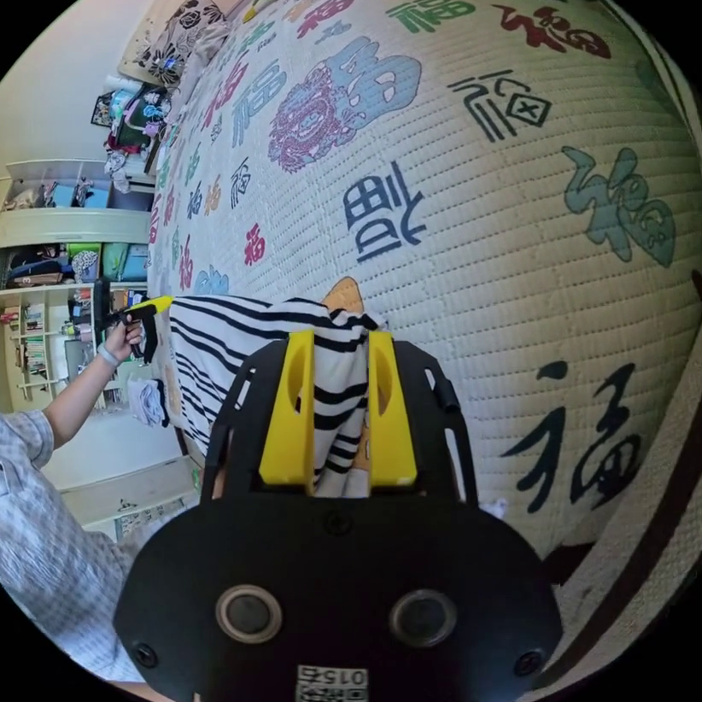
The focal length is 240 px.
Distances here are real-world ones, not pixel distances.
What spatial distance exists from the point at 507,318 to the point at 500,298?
0.01 metres

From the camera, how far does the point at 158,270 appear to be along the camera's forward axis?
1.748 ft

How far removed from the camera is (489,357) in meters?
0.11

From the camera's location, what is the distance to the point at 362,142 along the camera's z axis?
0.420 feet

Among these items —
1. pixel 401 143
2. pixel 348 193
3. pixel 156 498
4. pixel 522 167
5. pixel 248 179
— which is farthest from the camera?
pixel 156 498

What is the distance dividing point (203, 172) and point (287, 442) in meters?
0.45

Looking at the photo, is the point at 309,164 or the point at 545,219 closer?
the point at 545,219

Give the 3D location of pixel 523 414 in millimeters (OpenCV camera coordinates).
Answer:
(87, 33, 102)

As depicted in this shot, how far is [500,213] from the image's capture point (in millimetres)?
96

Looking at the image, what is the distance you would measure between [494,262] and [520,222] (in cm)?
2.6

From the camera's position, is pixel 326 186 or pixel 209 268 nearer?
pixel 326 186

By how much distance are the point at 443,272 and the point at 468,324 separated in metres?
0.03

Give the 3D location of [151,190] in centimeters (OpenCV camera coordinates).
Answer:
(-152.1, -120.2, 117.1)

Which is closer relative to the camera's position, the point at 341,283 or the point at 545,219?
the point at 545,219

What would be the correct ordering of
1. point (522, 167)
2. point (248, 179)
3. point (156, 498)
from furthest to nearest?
point (156, 498), point (248, 179), point (522, 167)

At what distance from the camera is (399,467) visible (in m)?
0.06

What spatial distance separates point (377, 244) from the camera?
0.14 meters

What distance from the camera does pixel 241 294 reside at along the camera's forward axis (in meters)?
0.23

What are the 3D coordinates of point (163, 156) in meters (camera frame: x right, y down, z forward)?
(-0.760, -0.779, 0.579)

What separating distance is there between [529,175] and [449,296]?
82 mm

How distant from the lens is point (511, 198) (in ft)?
0.30

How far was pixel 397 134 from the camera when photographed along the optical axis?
11.4 cm

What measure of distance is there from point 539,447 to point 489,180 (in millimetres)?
142
